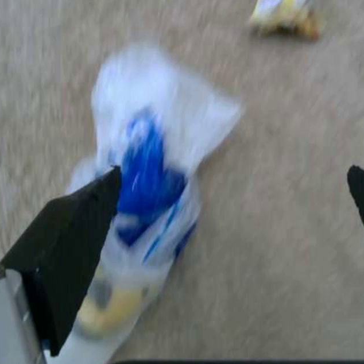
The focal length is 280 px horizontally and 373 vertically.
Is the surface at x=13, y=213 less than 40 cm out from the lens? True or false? true
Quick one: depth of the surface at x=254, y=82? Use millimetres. 221 mm
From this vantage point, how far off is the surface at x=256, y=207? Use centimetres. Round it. 18 cm
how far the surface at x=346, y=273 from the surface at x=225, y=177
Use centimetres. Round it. 9 cm
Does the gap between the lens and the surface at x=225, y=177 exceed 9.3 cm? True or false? true
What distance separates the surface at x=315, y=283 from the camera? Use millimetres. 151 mm
